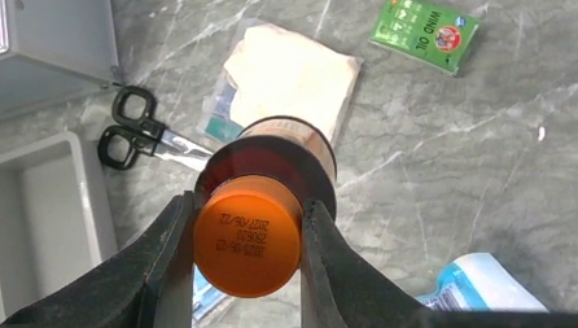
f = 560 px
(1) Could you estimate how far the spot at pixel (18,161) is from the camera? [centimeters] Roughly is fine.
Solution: 41
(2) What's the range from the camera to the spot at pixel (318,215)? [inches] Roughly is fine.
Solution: 5
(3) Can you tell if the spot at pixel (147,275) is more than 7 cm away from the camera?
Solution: Yep
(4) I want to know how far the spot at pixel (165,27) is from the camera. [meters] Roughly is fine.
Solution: 0.41
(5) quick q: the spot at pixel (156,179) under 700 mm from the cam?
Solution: Yep
